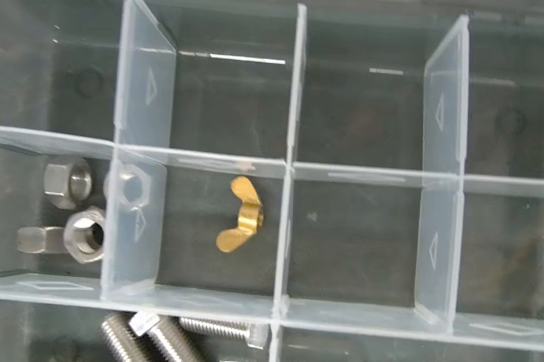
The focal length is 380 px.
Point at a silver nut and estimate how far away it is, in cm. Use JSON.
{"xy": [69, 176], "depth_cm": 19.5}
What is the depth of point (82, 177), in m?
0.21
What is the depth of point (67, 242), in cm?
19.2
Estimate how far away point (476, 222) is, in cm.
21.5
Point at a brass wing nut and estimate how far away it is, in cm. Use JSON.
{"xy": [249, 220], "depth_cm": 20.0}
